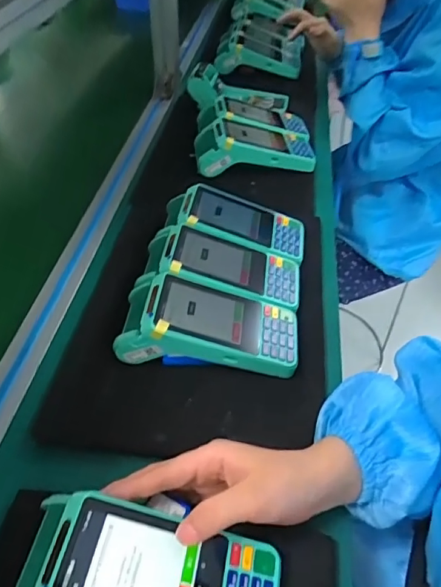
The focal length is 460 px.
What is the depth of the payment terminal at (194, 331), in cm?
44.9
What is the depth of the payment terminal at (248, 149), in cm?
68.8
